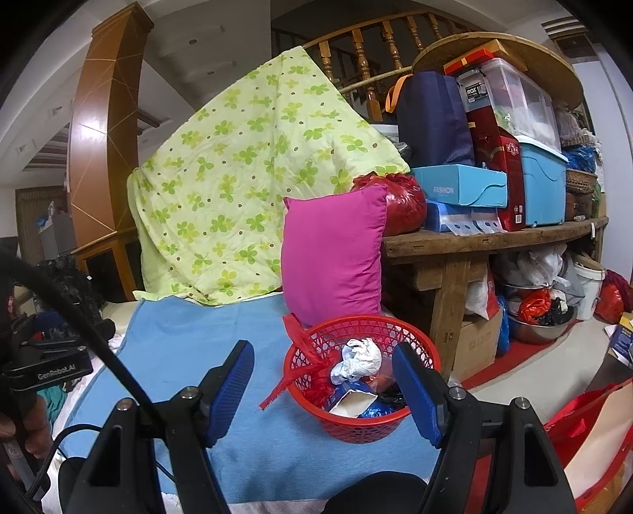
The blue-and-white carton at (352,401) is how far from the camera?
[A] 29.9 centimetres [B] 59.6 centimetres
A
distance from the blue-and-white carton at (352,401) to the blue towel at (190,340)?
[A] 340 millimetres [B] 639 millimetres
B
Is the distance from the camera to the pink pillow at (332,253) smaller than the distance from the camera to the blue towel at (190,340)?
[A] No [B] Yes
B
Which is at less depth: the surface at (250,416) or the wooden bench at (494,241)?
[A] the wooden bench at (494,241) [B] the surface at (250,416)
B
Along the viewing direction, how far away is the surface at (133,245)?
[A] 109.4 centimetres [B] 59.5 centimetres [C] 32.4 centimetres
A
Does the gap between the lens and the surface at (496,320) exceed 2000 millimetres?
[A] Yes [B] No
B
